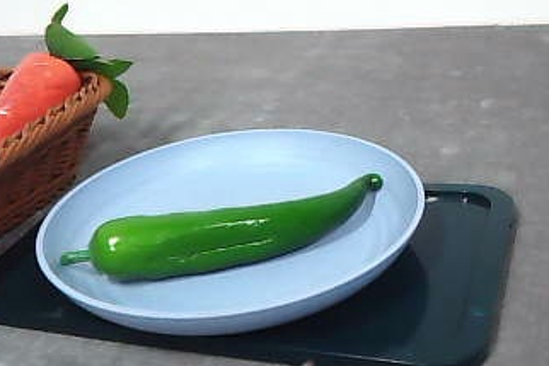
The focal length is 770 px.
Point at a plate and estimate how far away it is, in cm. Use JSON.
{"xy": [246, 155], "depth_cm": 46.8}
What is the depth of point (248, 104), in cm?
60.2
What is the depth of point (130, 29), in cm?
80.4
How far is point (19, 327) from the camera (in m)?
0.380
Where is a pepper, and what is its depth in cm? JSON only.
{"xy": [220, 234], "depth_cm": 37.7}
